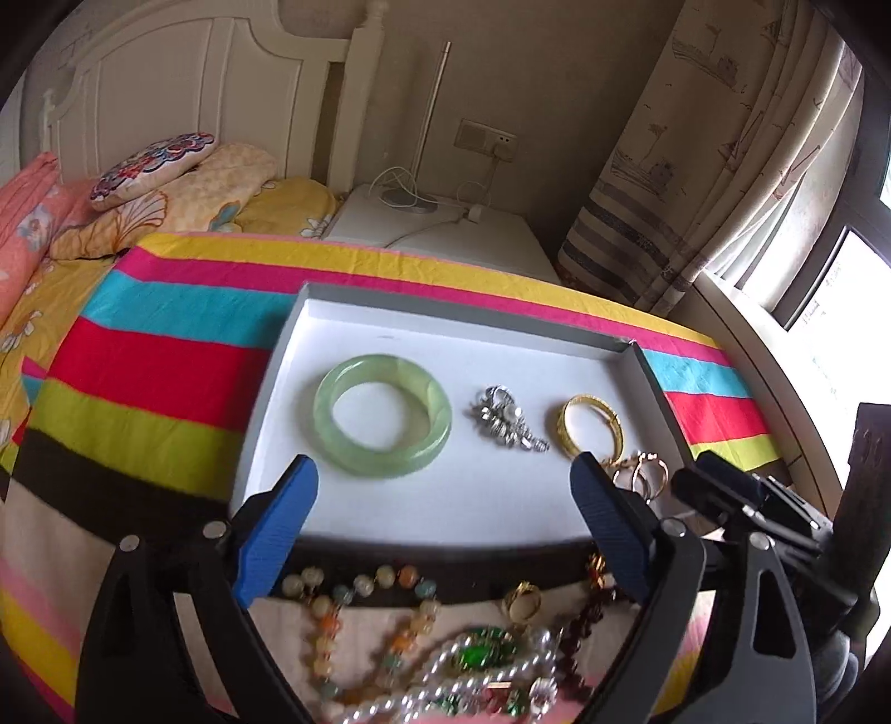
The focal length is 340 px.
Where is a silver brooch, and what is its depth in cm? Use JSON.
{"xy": [499, 416], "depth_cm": 21.5}
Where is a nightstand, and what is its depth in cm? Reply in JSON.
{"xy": [499, 242], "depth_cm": 78.2}
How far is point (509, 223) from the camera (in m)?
0.90
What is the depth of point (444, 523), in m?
0.17
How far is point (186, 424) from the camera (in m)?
0.16
